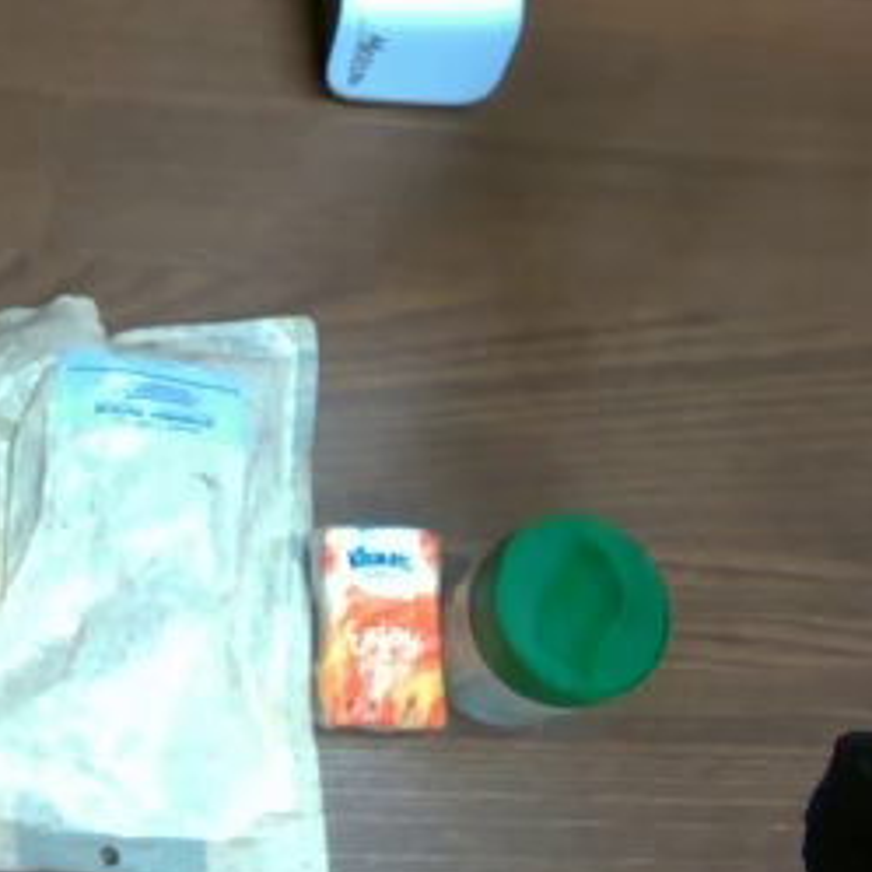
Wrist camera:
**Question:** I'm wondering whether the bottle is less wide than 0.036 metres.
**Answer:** No

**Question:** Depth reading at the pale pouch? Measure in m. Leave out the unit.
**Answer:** 0.403

